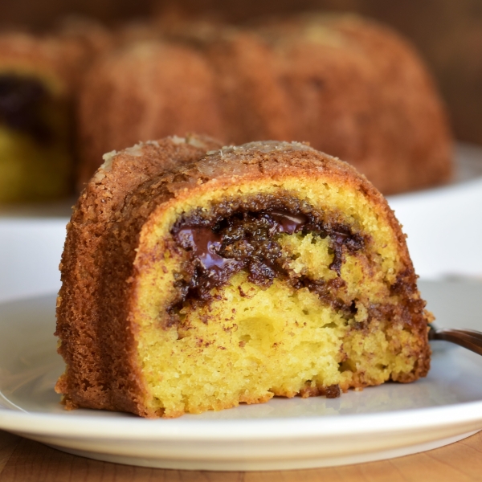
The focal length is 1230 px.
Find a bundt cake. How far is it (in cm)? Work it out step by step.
Position in the image: (233, 280)
Endpoints: (63, 283), (413, 277)
Size in the image = √((413 − 63)² + (283 − 277)²) = 350 px
True size ≈ 9.5 cm
Depth = focal length × true size ÷ size in the image = 1230 × 9.5 ÷ 350 = 33.4 cm
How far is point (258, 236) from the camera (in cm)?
33.5
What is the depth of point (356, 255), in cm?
34.7
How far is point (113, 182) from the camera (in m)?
0.338
